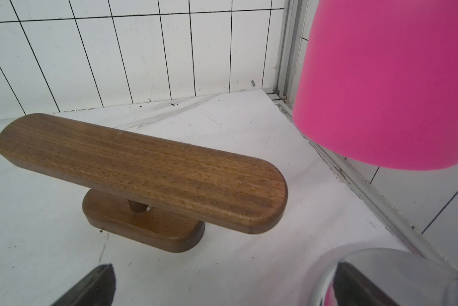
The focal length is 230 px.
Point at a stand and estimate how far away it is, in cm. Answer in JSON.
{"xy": [138, 170], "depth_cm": 17.0}
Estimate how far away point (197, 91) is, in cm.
47.8
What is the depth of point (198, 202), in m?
0.152
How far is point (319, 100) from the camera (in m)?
0.117
